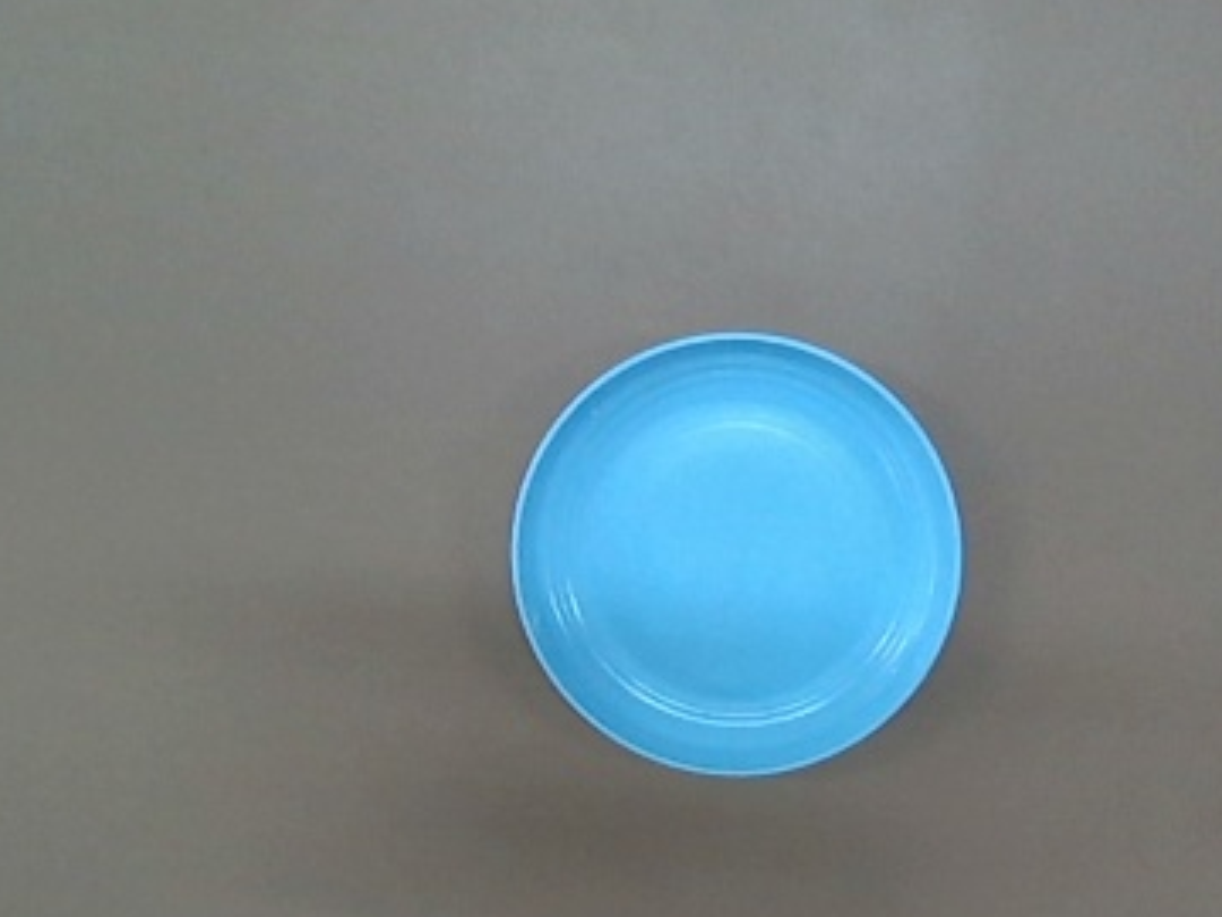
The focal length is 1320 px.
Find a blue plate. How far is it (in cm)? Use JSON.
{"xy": [734, 528], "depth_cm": 59.2}
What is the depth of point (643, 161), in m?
0.562
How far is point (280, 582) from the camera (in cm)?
60.5
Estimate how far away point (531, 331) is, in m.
0.579
